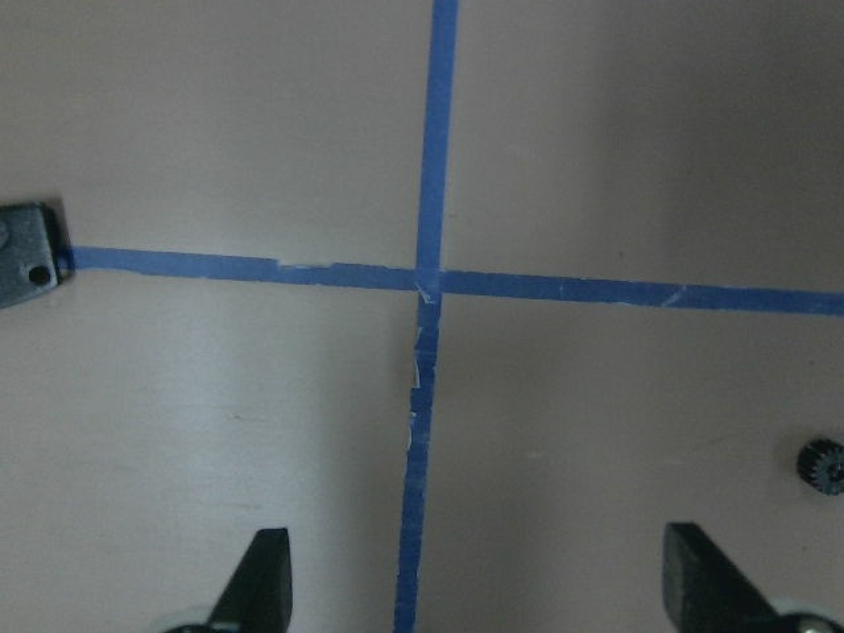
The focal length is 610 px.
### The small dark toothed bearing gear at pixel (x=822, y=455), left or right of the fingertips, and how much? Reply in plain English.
Roughly 6.2 in right.

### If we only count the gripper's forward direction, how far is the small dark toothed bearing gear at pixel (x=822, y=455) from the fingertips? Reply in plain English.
Around 4.1 in to go.

